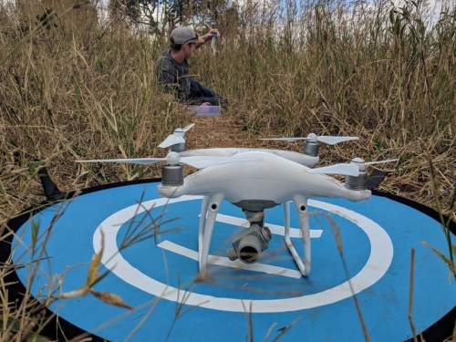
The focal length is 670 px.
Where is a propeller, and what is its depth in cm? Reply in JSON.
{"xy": [178, 160], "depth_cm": 87.4}
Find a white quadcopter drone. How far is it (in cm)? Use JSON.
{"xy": [254, 191], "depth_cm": 87.8}
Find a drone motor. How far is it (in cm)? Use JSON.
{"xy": [172, 171], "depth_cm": 86.6}
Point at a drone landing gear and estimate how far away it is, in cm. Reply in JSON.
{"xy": [207, 228], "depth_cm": 89.7}
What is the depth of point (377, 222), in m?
1.142
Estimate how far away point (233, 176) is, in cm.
87.5
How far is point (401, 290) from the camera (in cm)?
91.2
